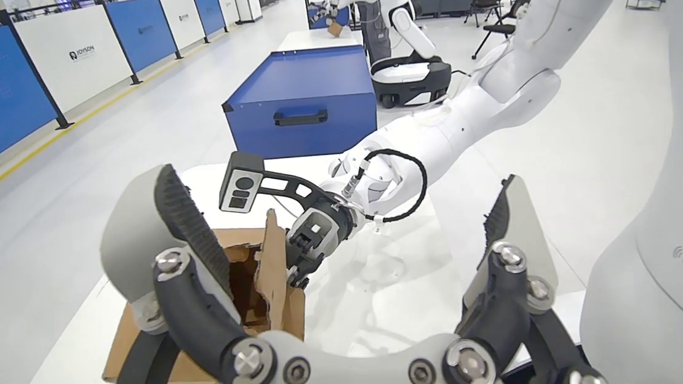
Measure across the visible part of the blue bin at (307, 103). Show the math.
Physical size ≈ 40.0 cm
Edge pixels: (223, 110), (374, 96)
Size in the image = √((374 − 223)² + (110 − 96)²) = 152 px
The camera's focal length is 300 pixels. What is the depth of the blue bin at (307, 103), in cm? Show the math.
Distance = focal length × physical size ÷ size in the image = 300 × 40.0 ÷ 152 = 78.9 cm
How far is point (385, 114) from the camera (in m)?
2.584
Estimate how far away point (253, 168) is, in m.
0.300
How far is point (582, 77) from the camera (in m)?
2.951
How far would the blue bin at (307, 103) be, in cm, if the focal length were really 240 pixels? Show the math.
Distance = focal length × physical size ÷ size in the image = 240 × 40.0 ÷ 152 = 63.2 cm
